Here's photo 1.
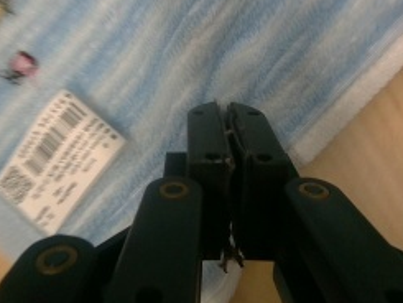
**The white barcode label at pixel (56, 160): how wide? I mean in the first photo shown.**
2.6cm

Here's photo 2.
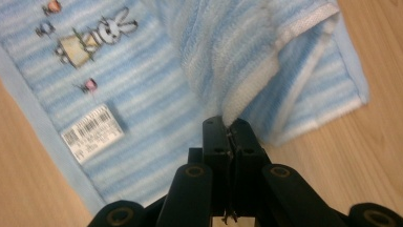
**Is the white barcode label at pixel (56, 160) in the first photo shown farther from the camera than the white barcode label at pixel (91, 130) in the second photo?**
no

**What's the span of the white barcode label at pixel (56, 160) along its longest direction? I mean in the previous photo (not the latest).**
3.7cm

